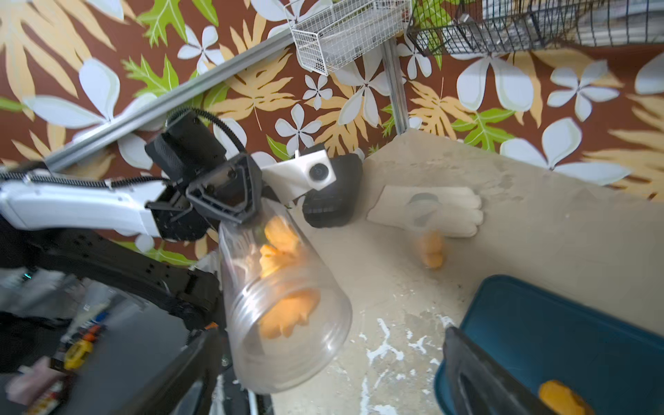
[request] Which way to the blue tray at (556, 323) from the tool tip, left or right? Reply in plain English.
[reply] Confirmed: right.
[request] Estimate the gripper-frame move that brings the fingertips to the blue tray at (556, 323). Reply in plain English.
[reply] Move 0.312 m right, 0.191 m down and 0.161 m forward.
